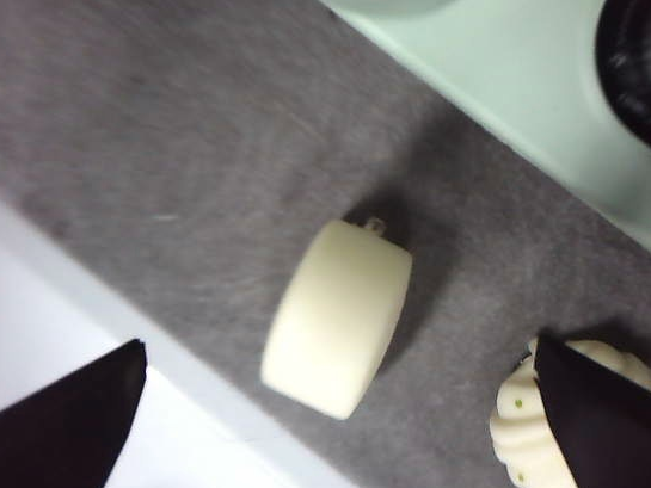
- the counter @ (x=165, y=121) depth estimate: 20 cm.
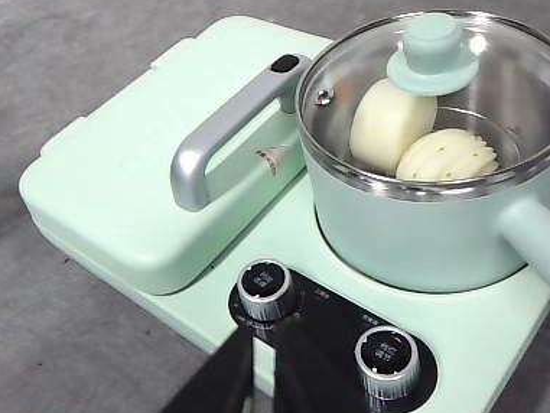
- the worktop @ (x=6, y=322) depth estimate: 49 cm.
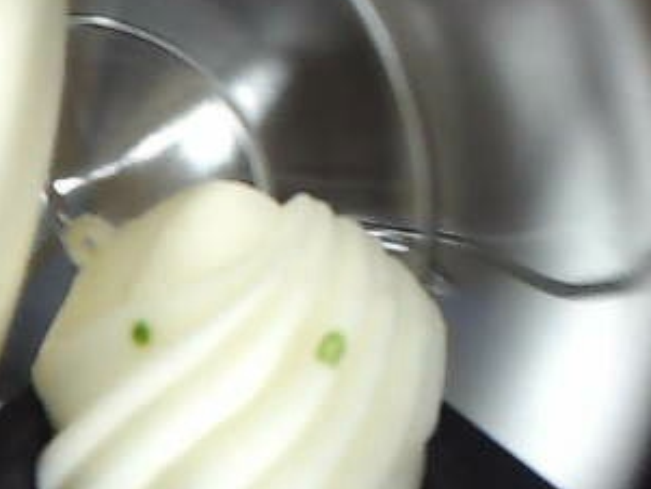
- the point at (x=331, y=319) depth estimate: 10 cm.
